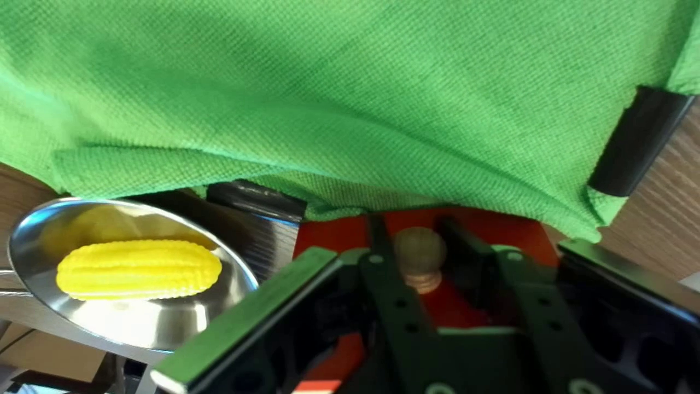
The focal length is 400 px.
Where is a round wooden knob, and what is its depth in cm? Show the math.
Location: (420, 251)
Endpoints: (414, 227), (431, 291)
Apparent span = √((431 - 414)² + (291 - 227)²) = 66 px
Physical span ≈ 2.7 cm
Depth = focal length · physical span / apparent span = 400 · 2.7 / 66 = 16.4 cm
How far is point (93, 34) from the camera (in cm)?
15.7
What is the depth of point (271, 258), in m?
0.240
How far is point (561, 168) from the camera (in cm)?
18.7
